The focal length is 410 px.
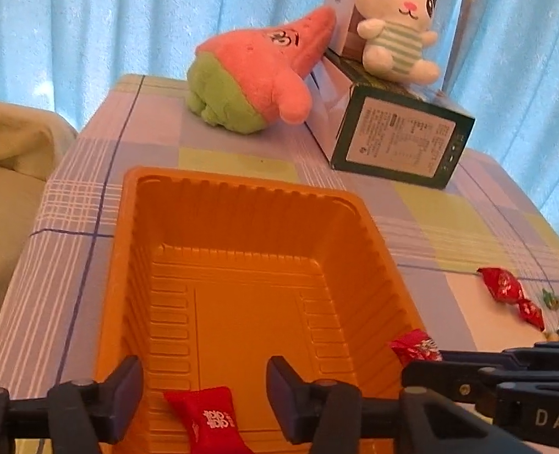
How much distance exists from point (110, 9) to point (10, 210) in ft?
1.731

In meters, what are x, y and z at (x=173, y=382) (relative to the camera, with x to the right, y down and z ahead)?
(-0.071, 0.106, 0.258)

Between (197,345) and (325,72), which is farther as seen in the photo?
(325,72)

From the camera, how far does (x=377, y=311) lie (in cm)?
31.4

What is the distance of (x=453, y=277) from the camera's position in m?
0.448

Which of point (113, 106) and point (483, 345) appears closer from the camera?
point (483, 345)

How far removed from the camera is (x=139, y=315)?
25.3cm

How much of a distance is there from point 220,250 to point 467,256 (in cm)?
32.2

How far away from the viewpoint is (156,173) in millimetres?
329

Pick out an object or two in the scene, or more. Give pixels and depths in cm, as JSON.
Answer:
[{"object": "orange plastic tray", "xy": [240, 182], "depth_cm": 35.2}, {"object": "dark green box", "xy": [399, 143], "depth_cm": 55.1}, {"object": "white rabbit plush", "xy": [396, 21], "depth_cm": 48.0}]

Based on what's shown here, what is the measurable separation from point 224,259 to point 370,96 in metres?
0.293

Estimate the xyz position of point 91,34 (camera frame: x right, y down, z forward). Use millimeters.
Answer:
(-429, -479, 841)

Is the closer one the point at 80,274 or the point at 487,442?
the point at 487,442

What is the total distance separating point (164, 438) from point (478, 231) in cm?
50.5

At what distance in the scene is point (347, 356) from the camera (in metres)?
0.321

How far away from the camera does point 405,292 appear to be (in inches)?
11.91

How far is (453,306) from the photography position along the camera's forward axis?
16.14 inches

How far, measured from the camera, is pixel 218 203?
0.353 metres
